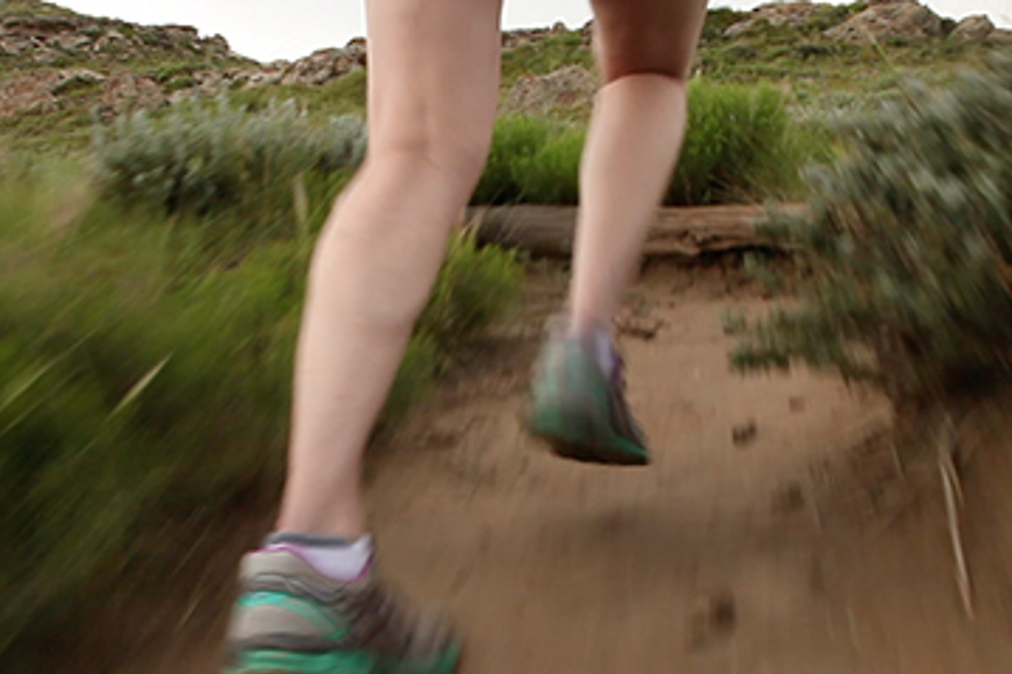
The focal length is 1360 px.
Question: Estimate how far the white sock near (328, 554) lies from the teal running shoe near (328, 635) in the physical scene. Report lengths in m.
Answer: 0.07 m

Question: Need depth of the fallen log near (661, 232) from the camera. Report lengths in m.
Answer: 2.79 m

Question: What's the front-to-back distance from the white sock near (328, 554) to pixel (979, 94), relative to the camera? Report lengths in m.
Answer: 0.26 m

